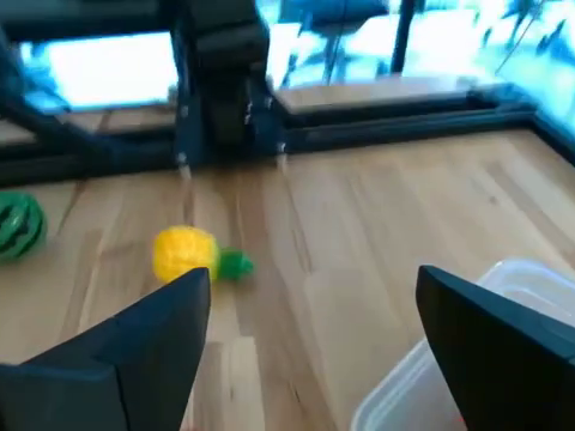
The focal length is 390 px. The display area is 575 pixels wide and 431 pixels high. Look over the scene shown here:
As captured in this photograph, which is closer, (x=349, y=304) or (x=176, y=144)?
(x=349, y=304)

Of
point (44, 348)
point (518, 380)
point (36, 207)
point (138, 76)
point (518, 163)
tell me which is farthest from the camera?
point (138, 76)

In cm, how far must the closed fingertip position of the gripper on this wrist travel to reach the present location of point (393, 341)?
19.9

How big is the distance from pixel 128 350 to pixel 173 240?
24.0cm

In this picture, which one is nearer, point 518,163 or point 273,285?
point 273,285

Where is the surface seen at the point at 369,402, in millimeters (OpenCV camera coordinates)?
(53, 121, 250)

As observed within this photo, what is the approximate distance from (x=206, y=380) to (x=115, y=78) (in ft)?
1.75

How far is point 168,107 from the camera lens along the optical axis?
53.9 cm

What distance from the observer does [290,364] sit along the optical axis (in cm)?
26.8

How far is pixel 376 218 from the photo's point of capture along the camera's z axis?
0.38 meters

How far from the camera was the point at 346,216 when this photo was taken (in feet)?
1.24

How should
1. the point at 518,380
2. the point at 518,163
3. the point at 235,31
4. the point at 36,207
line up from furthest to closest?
the point at 518,163, the point at 235,31, the point at 36,207, the point at 518,380

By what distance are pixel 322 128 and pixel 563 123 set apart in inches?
11.41

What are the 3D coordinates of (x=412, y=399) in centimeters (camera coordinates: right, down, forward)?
(8.1, 11.9, 25.2)

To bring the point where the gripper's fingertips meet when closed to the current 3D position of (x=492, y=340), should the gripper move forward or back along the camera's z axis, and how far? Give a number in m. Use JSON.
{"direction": "back", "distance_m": 0.035}

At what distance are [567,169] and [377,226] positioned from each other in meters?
0.24

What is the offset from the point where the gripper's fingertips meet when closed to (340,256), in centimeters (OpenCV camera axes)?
(3.8, 1.7, 23.0)

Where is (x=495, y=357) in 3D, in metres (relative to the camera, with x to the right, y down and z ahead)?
(0.039, 0.027, 0.074)

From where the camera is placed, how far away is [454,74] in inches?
23.77

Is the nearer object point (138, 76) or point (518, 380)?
point (518, 380)

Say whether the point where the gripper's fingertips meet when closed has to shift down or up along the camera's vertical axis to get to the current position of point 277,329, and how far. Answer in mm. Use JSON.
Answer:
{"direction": "down", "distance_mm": 66}

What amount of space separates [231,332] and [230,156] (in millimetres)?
207

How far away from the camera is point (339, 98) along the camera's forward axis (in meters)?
0.55

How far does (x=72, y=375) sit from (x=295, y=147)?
1.354 feet

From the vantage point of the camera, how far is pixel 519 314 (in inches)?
2.95

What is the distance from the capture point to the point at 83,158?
1.359 ft

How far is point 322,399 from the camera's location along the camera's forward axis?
0.25 meters
